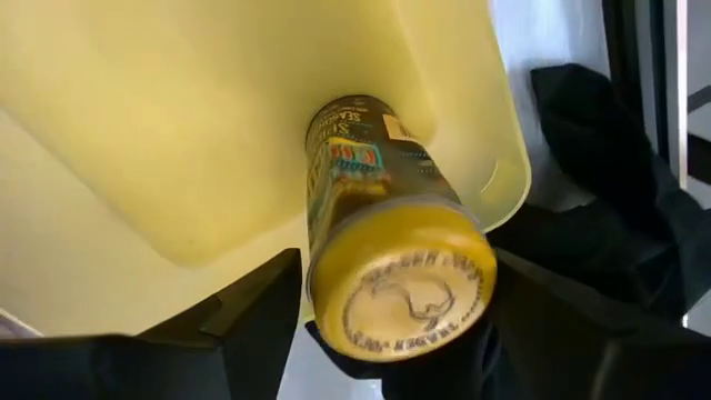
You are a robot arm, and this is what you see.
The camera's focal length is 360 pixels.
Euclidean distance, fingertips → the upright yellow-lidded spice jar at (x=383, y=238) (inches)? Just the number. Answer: 1.3
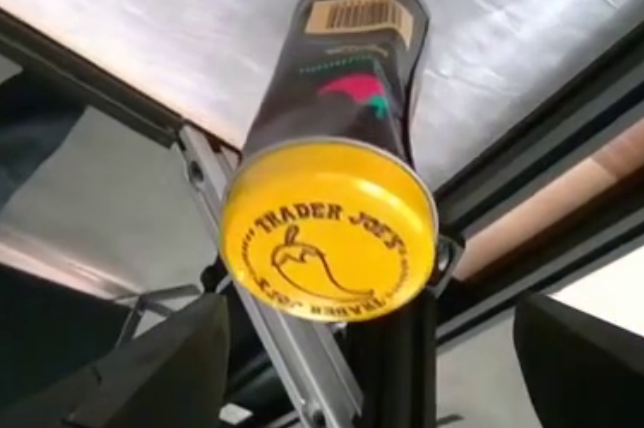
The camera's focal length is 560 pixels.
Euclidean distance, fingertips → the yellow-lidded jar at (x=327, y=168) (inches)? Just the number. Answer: 1.2
